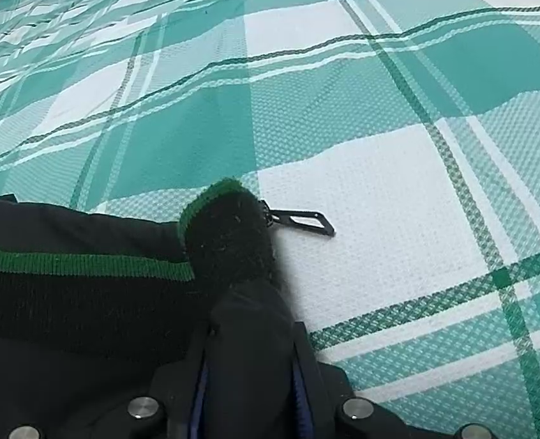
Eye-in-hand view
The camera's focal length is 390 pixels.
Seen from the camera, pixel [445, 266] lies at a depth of 0.119 meters.
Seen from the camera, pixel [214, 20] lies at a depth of 0.308 meters.
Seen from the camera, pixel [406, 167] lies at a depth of 0.151 meters.
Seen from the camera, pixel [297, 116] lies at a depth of 0.188 meters.
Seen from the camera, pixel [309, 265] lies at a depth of 0.132 meters.
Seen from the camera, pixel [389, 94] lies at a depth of 0.183 meters.
